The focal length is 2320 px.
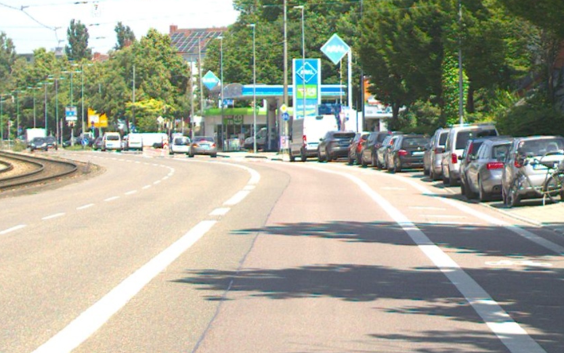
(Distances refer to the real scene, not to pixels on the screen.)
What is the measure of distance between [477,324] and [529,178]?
3109 cm

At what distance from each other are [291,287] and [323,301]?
179 centimetres

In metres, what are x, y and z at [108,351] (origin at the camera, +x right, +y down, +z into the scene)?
(-1.18, 1.19, 15.93)

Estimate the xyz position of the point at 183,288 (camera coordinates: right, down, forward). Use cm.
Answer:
(-93, 106, 2208)

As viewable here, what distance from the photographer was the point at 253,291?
21953 mm

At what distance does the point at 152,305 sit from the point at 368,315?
1948mm

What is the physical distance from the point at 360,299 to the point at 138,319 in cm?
324

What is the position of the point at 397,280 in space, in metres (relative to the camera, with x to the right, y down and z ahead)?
(1.19, 1.06, 23.88)

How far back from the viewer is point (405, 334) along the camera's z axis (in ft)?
58.3

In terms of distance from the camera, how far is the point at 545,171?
5004cm

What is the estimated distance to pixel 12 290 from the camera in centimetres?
2241

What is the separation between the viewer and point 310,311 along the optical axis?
19.7 metres

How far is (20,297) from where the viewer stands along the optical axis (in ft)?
70.3

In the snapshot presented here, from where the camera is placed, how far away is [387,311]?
19.9 meters

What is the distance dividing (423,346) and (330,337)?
80 centimetres

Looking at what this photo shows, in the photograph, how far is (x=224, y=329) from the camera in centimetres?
1781

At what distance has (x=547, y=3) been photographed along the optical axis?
256ft
